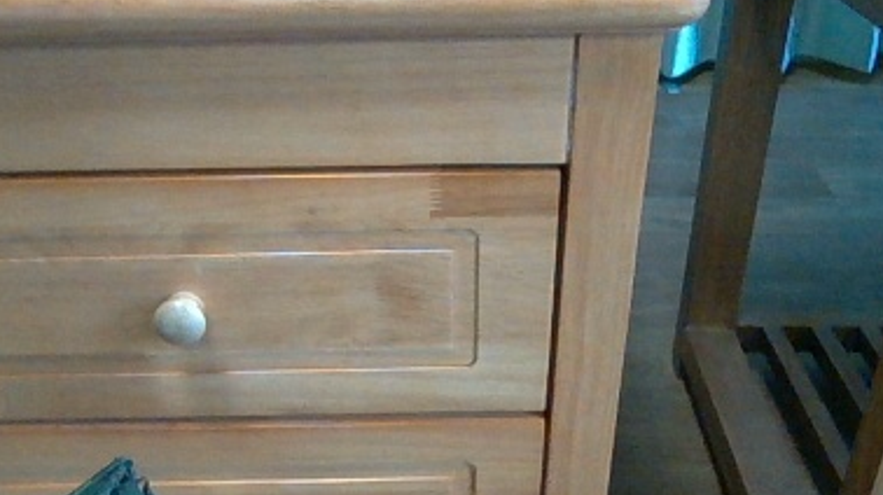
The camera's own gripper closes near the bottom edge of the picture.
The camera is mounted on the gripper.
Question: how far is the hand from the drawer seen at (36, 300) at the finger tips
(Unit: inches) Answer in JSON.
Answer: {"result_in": 16}

